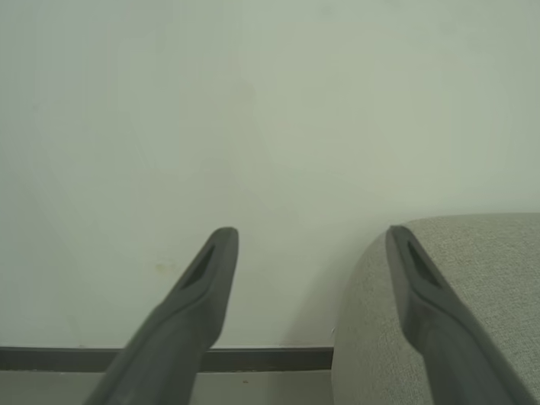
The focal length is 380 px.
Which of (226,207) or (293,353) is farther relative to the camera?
(293,353)

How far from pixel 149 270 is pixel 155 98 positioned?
0.760 feet

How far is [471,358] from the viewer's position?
0.207 feet

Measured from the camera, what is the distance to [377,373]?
284 mm

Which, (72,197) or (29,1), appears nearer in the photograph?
(29,1)

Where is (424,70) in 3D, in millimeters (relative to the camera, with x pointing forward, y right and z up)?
(379, 160, 138)

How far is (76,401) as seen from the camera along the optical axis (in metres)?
0.578

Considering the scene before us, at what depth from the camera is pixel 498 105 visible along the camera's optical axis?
0.383 m

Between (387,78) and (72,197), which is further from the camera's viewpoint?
(72,197)

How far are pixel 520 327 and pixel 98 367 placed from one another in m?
0.611

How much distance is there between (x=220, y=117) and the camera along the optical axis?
1.401ft

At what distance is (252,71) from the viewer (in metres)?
0.402

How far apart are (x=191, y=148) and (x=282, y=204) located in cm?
12.2

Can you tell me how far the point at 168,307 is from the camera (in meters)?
0.086

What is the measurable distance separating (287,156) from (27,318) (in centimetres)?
46.2

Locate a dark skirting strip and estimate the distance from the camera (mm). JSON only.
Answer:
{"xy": [67, 357], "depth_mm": 611}

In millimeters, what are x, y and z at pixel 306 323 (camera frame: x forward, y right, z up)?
(550, 54, -181)

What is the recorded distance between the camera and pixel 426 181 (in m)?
0.430
